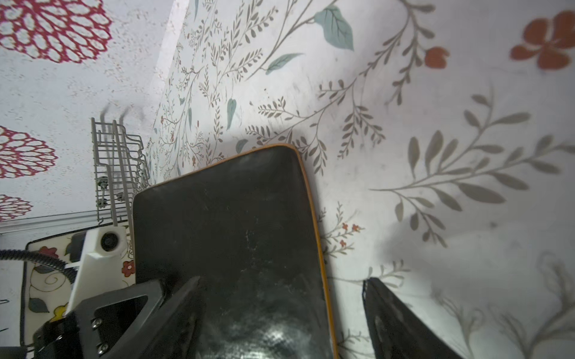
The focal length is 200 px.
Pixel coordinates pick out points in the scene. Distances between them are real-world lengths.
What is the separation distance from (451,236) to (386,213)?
1.07 inches

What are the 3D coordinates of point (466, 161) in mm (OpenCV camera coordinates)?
(75, -5, 83)

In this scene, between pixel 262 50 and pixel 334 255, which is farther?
pixel 262 50

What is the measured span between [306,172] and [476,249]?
93mm

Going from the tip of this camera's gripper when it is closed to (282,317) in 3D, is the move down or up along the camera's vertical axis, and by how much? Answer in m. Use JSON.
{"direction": "down", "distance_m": 0.044}

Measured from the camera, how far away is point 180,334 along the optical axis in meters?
0.076

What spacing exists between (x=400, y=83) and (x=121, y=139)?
2.013 ft

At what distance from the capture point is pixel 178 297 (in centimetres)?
7.7

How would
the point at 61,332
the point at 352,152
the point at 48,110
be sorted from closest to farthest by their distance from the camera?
the point at 352,152 < the point at 61,332 < the point at 48,110

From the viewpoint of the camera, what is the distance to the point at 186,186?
0.641 ft

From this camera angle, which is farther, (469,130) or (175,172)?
(175,172)

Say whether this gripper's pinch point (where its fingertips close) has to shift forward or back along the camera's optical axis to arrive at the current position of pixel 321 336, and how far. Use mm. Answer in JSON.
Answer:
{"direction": "forward", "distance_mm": 33}

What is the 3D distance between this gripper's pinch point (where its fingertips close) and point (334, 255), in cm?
4.8

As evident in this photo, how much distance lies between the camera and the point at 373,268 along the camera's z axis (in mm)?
112

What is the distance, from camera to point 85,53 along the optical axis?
1.131 feet

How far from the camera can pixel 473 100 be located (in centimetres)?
8.1

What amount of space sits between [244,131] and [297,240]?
0.112 meters

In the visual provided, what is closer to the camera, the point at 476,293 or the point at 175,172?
the point at 476,293

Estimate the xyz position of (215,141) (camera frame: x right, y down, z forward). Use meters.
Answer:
(-0.084, -0.038, 0.243)

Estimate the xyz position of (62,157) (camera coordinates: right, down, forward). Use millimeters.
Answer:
(-569, -41, 512)

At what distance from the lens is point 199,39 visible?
0.876ft

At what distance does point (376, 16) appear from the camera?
0.349ft

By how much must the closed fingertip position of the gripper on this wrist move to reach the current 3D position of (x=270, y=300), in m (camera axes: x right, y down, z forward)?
(-0.010, 0.036, 0.053)

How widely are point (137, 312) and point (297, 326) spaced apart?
0.559ft

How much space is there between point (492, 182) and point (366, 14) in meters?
0.098

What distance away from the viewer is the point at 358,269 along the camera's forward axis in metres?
0.119

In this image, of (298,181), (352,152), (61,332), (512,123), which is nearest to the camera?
(512,123)
